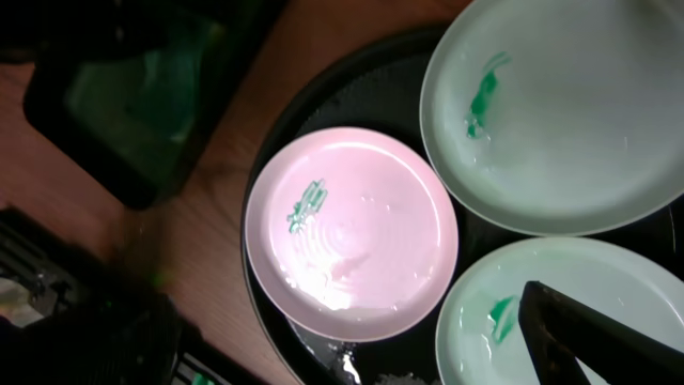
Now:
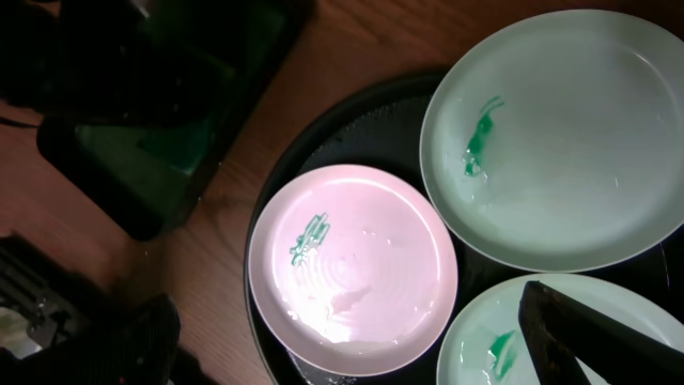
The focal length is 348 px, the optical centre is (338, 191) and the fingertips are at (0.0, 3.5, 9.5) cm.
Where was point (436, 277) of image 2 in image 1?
[436, 242]
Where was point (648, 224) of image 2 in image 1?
[653, 187]
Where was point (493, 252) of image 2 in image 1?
[495, 217]
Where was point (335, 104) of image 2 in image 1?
[331, 64]
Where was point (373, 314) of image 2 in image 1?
[372, 281]
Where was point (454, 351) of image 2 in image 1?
[454, 316]
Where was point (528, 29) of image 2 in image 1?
out of view
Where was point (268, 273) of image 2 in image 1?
[266, 241]
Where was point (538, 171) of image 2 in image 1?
[543, 132]
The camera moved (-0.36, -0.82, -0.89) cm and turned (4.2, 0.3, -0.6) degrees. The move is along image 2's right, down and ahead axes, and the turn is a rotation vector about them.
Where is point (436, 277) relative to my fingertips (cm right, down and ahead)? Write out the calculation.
In image 1: (436, 242)
Lens distortion: small
With the camera's turn undone = (436, 242) rotated by (-4.2, -0.3, 0.6) degrees = (435, 269)
Parallax in y = 269 - 277 = -8 px, too small to triangulate
Depth by eye ≈ 30.1 cm
Right of the camera = (x - centre x) · depth / focal length = (436 - 338) · 30.1 / 348 = 8.5 cm
Down from the camera = (y - centre y) · depth / focal length = (277 - 191) · 30.1 / 348 = 7.4 cm
From the fingertips = (right, down, depth) - fingertips = (8.5, 7.4, 30.1) - (0.0, 3.5, 9.5) = (8.5, 3.9, 20.6) cm
Between the fingers? no
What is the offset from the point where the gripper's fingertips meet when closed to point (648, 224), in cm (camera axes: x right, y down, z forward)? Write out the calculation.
In image 1: (653, 187)
Lens distortion: small
With the camera's turn undone = (653, 187) rotated by (-4.2, -0.3, 0.6) degrees = (650, 216)
Parallax in y = 216 - 224 = -8 px, too small to triangulate
Depth by eye ≈ 24.5 cm
Right of the camera ≈ 22.1 cm
Down from the camera ≈ 2.4 cm
From the fingertips = (right, down, depth) - fingertips = (22.1, 2.4, 24.5) - (0.0, 3.5, 9.5) = (22.1, -1.1, 15.0) cm
Between the fingers? no
